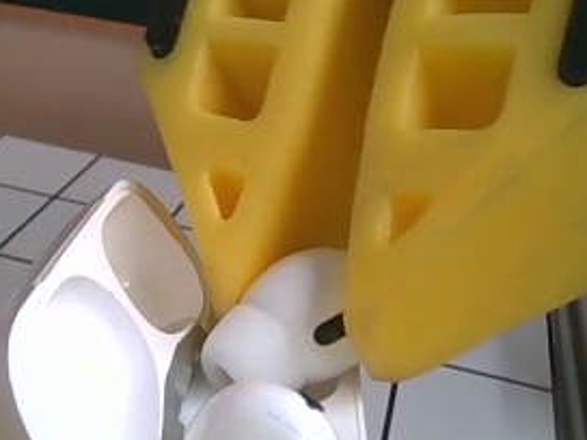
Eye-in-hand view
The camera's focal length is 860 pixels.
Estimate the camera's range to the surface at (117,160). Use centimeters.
Approximately 77.5 cm.
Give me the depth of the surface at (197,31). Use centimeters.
Depth: 11.0 cm.
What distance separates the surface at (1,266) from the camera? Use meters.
I'd say 0.598 m.
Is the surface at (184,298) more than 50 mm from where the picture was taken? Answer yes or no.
yes
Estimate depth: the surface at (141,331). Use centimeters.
About 8.7 cm.
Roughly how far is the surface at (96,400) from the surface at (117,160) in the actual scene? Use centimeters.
Close to 71.9 cm.
